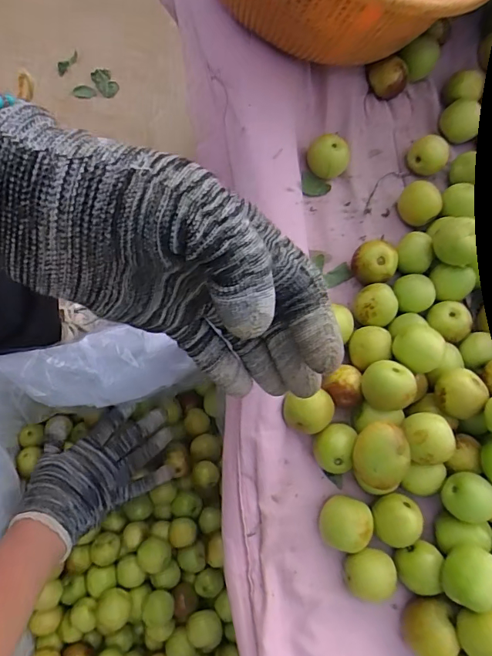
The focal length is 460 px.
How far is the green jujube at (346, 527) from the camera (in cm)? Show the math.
Endpoints: (346, 495), (346, 553)
True size: about 3.7 cm
Apparent size = 553 - 495 = 58 px
Distance from the camera = focal length * true size / apparent size = 460 * 3.7 / 58 = 29.3 cm
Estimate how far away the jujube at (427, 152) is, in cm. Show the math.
Endpoints: (405, 155), (450, 155)
True size: about 3.6 cm
Apparent size = 450 - 405 = 45 px
Distance from the camera = focal length * true size / apparent size = 460 * 3.6 / 45 = 36.8 cm
